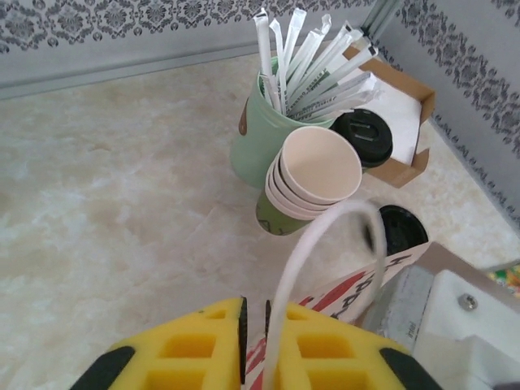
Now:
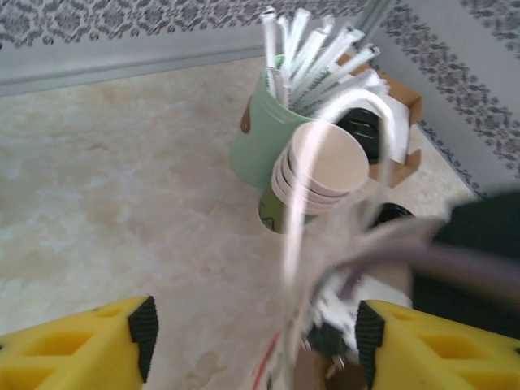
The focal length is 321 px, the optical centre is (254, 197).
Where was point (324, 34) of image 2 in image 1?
[321, 35]
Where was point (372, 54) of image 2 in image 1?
[372, 55]
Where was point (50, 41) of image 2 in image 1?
[55, 43]
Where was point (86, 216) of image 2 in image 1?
[87, 216]
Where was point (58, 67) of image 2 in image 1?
[64, 67]
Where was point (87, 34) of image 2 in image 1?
[90, 35]
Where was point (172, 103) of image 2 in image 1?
[175, 102]
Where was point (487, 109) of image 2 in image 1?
[506, 105]
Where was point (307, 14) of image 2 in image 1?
[304, 14]
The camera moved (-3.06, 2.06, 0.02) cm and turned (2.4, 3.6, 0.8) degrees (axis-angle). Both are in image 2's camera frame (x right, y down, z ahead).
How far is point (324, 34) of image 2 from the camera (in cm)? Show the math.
Match in image 1: (321, 35)
Lens distortion: small
Corrected for the turn = (321, 35) rotated by (-2.4, -3.6, -0.8) degrees = (297, 52)
Parallax in x = 297 - 324 = -27 px
Pixels from centre = 297 - 254 = 43 px
Depth = (focal length × move right - pixels from centre × move ahead) / parallax = (321 × (-3.06) - 43 × 0.02) / (-27) = (-982.26 - 0.86) / (-27) = -983.12 / (-27) = 36.4 cm
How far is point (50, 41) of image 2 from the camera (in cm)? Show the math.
Match in image 1: (55, 43)
Lens distortion: small
Corrected for the turn = (55, 43) rotated by (-2.4, -3.6, -0.8) degrees = (28, 56)
Parallax in x = 28 - 50 = -22 px
Pixels from centre = 28 - 254 = -226 px
Depth = (focal length × move right - pixels from centre × move ahead) / parallax = (321 × (-3.06) - (-226) × 0.02) / (-22) = (-982.26 - (-4.52)) / (-22) = -977.74 / (-22) = 44.4 cm
